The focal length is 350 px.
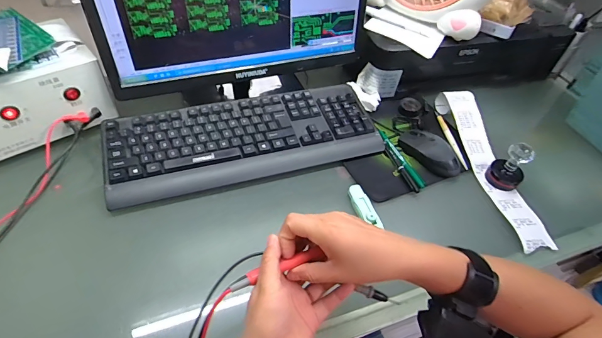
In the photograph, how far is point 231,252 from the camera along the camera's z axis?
1.608 ft

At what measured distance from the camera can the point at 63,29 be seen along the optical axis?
21.73 inches

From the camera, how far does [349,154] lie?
601 millimetres

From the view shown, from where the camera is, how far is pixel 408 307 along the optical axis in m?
0.442

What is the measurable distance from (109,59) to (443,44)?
56.2cm

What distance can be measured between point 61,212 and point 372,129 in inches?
19.07

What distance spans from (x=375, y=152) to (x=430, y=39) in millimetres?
240

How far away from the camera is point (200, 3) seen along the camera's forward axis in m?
0.529

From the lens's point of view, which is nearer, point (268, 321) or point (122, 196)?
point (268, 321)

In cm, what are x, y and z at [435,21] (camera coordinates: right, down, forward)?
(25.1, -27.6, 66.3)

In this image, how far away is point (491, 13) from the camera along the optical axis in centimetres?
68.2

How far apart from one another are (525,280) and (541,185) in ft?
1.160

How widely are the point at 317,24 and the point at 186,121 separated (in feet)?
0.922

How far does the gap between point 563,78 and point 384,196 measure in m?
0.637

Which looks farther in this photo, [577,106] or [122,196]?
[577,106]

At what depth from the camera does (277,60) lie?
2.063 ft

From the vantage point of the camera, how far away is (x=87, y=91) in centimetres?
54.7

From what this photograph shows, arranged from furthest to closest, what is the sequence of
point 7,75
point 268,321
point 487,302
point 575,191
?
point 575,191, point 7,75, point 487,302, point 268,321

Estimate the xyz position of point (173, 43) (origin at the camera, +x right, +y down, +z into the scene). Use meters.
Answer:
(-0.313, -0.308, 0.867)

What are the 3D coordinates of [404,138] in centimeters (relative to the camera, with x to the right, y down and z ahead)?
(18.0, -5.3, 61.8)

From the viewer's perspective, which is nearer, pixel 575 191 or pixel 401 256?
pixel 401 256

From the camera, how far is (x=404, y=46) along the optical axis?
65.2 centimetres

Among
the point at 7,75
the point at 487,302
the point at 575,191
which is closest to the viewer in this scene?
the point at 487,302
